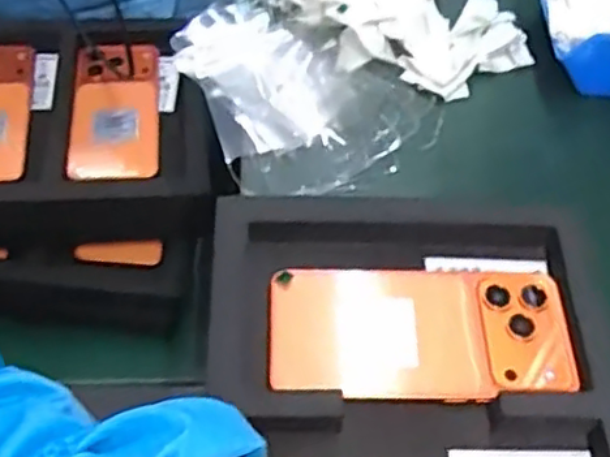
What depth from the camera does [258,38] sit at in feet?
1.816

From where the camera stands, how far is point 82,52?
71.1 cm

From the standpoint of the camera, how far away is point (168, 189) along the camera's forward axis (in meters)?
0.636

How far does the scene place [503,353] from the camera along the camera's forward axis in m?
0.429

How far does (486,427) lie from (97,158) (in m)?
0.396

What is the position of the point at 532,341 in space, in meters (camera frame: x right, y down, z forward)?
(0.123, 0.061, 0.432)

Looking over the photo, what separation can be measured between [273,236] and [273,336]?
0.204 ft

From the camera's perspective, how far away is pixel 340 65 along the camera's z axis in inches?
21.95

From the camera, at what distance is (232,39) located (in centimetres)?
55.4

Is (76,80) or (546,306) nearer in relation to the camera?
(546,306)

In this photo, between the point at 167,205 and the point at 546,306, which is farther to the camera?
the point at 167,205

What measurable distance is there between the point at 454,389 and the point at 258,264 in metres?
0.127

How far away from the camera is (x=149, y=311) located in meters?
0.668

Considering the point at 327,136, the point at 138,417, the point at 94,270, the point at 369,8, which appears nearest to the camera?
the point at 138,417

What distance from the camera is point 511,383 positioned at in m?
0.420

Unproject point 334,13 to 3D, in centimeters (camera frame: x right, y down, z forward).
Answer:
(2.2, -16.0, 57.6)

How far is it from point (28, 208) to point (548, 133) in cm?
40.2

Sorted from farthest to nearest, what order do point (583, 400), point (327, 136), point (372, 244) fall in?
point (327, 136) → point (372, 244) → point (583, 400)

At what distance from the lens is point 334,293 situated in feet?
1.448

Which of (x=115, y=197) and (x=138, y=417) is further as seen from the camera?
(x=115, y=197)

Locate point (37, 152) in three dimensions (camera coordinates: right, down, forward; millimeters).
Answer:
(-224, -64, 652)

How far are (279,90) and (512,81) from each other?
6.80 inches

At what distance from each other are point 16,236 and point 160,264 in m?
0.121
